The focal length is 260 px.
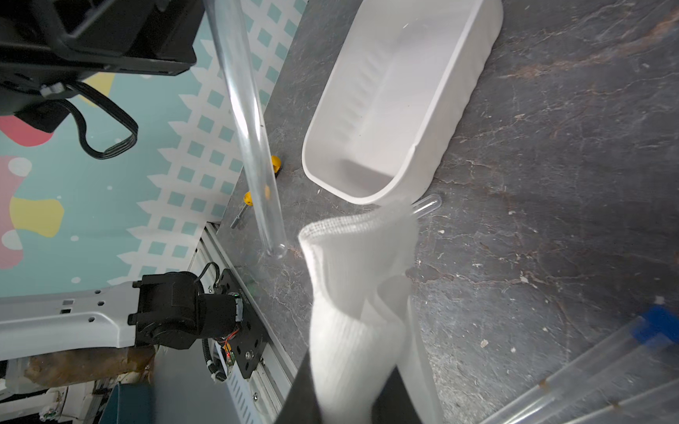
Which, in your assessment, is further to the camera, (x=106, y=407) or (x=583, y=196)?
(x=106, y=407)

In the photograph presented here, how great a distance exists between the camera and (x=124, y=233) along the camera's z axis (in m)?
0.593

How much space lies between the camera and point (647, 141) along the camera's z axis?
16.5 cm

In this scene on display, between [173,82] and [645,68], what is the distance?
0.706 m

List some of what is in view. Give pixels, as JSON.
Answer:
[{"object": "white cloth", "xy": [356, 285]}, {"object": "blue cap", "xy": [660, 325]}]

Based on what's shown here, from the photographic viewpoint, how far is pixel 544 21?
224mm

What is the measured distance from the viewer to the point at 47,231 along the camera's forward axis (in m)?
0.516

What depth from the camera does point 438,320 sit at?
9.11 inches

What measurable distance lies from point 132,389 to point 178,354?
14.1 cm

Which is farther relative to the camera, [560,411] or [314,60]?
[314,60]

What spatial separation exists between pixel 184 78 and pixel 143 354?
639mm

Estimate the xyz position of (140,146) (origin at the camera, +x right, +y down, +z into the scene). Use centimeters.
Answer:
(-42.2, -13.0, 56.1)

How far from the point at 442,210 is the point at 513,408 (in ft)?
0.485

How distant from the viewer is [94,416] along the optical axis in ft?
3.313

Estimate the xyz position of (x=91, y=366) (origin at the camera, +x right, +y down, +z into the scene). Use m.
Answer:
(-0.545, 0.318, 0.595)

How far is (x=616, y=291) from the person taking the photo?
0.161 metres

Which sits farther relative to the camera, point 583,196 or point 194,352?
point 194,352

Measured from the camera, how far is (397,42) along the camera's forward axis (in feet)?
1.111
